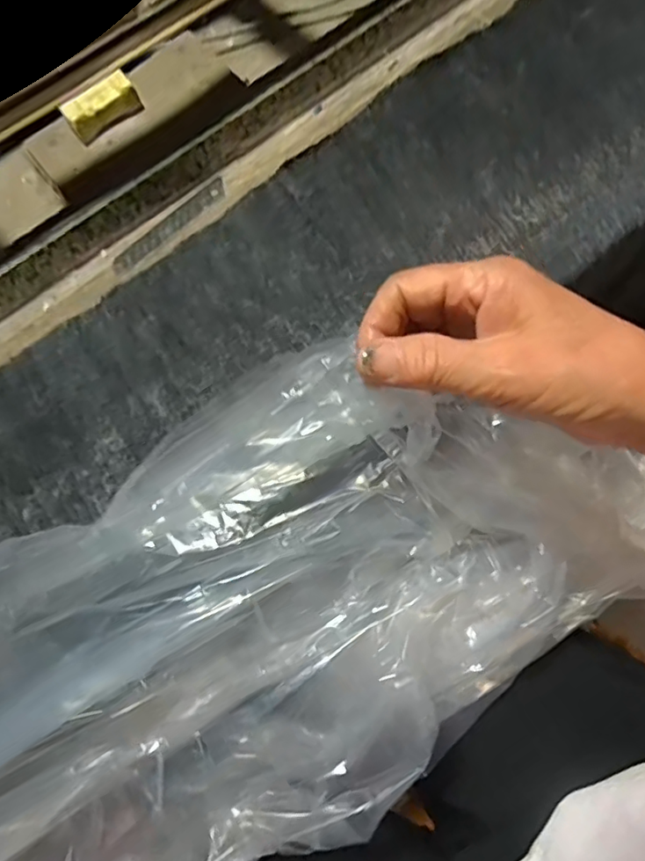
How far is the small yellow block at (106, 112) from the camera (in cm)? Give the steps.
Opposite edges: (70, 127), (133, 86)
Real size ≈ 5.0 cm
Size in pixels = √((133 - 70)² + (127 - 86)²) = 75 px
Focal length ≈ 560 px
Distance = focal length · real size / size in pixels = 560 · 5.0 / 75 = 37.3 cm
